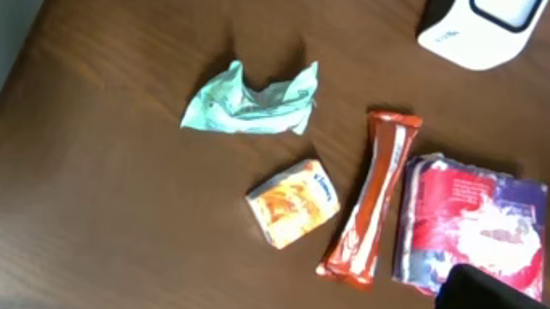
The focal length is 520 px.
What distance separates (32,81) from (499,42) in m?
0.44

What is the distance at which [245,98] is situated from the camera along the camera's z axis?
0.45m

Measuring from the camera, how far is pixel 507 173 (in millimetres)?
617

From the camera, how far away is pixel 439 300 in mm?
106

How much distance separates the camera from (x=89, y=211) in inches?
17.35

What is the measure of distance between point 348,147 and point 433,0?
18.7 centimetres

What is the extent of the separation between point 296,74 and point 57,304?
1.004 ft

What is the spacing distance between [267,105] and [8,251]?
0.25m

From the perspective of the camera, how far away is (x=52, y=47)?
1.414ft

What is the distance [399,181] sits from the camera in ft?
1.84

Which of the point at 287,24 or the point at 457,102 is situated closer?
the point at 287,24

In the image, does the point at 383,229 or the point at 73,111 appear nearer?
the point at 73,111

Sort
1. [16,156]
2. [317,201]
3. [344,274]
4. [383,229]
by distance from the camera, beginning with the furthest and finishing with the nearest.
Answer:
[383,229] > [344,274] > [317,201] > [16,156]

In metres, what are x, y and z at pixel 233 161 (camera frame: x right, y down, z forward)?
(-0.040, 0.006, 0.495)

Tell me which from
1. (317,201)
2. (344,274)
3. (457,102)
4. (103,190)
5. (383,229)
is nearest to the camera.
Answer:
(103,190)

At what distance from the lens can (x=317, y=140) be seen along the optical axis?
20.85 inches

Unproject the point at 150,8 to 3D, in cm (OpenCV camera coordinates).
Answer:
(-11.6, -13.6, 46.8)

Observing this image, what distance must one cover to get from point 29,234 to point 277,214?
0.703ft

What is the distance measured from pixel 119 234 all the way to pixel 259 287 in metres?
0.14

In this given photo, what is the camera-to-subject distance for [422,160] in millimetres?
539

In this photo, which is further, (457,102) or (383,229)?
(457,102)

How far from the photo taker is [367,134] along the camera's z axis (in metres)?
0.55

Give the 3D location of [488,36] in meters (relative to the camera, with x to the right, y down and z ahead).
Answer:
(0.203, -0.116, 0.537)
